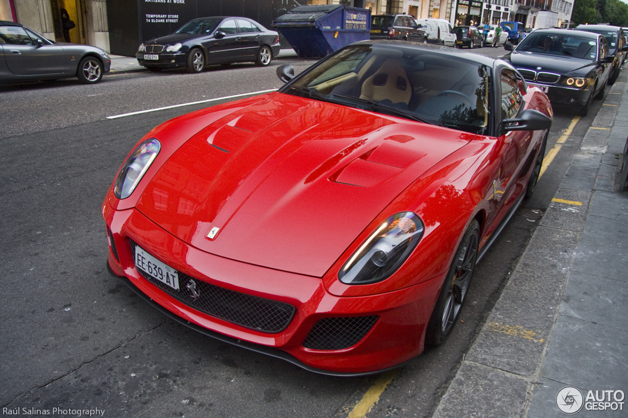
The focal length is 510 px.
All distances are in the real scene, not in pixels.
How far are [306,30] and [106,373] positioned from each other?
56.1ft

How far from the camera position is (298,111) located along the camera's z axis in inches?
134

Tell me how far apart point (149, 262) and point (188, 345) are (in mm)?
472

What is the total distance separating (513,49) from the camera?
37.2 ft

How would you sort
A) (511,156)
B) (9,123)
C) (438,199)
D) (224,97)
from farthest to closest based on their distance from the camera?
(224,97) > (9,123) > (511,156) > (438,199)

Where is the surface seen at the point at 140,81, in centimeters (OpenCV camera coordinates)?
(-399, -293, 1177)

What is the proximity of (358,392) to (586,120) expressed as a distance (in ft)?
31.3

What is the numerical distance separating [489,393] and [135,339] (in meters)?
1.76

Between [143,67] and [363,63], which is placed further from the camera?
[143,67]

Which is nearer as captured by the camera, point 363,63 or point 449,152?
point 449,152

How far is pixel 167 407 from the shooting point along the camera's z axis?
86.0 inches

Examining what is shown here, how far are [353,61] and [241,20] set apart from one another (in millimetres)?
12635

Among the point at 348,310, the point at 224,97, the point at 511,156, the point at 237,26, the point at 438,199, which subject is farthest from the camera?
the point at 237,26

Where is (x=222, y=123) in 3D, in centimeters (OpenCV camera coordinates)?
(-58, -54, 323)

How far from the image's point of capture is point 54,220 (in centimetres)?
394

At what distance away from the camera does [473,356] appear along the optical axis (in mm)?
2703

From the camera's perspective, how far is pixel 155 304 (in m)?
2.46

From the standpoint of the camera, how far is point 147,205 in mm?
2635

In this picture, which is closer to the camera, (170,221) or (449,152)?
(170,221)

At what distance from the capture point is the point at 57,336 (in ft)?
8.43

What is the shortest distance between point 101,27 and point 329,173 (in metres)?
19.1

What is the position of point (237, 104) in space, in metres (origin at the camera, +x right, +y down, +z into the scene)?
(-0.56, -0.76, 3.71)

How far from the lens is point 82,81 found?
1126cm
